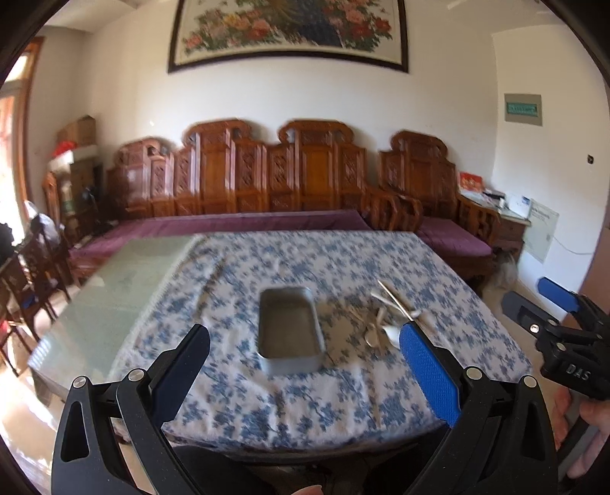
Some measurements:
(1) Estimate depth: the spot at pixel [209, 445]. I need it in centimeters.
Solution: approximately 27.4 cm
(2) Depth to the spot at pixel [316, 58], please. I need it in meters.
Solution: approximately 1.209 m
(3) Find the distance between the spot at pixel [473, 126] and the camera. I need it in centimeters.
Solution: approximately 141.1 cm
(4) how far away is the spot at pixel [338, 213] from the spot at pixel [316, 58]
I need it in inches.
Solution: approximately 46.5 in
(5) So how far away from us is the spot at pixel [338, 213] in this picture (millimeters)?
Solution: approximately 1533 mm
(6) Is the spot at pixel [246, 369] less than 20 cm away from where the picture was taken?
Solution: no
